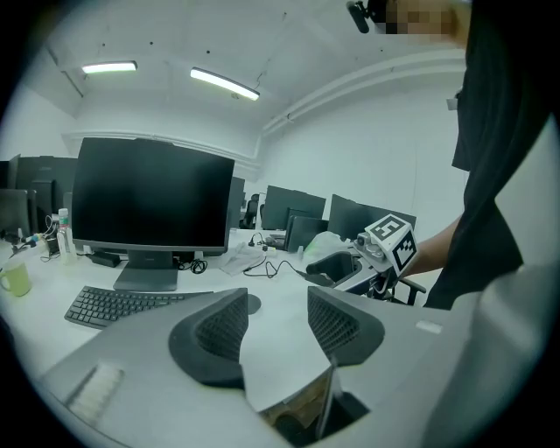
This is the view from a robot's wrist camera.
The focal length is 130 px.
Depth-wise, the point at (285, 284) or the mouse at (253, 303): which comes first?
The mouse at (253, 303).

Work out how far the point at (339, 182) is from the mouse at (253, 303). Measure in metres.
1.78 meters.

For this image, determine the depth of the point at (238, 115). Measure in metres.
2.56 meters.

